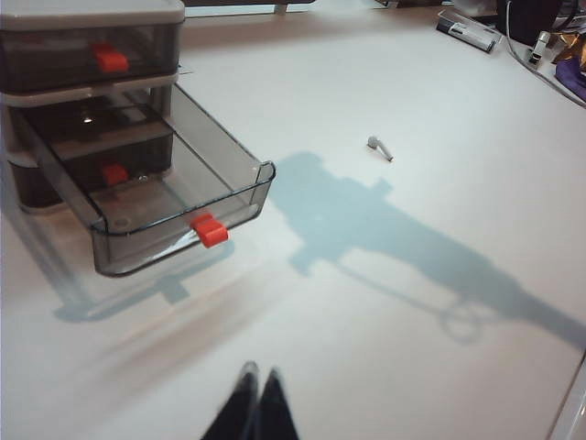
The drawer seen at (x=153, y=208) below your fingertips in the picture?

no

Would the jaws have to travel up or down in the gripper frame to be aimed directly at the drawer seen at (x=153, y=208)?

down

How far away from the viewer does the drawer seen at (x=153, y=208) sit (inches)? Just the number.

14.5

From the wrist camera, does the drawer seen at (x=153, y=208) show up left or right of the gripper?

left

